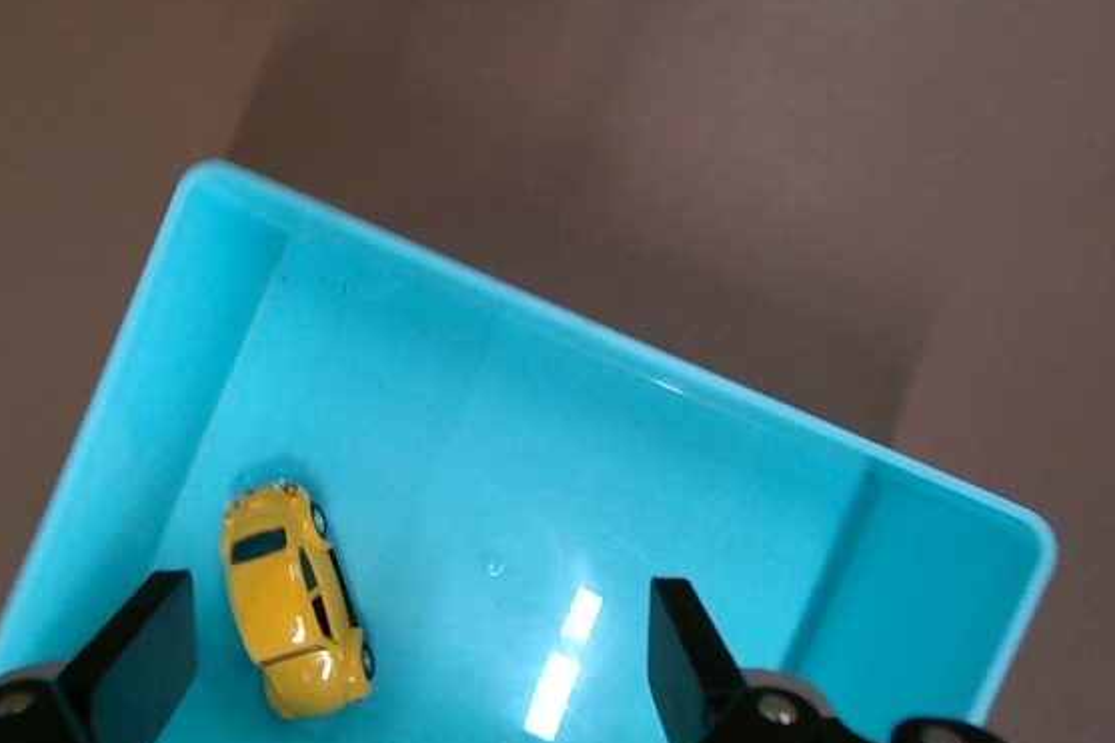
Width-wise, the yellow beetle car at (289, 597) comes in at 50 mm.
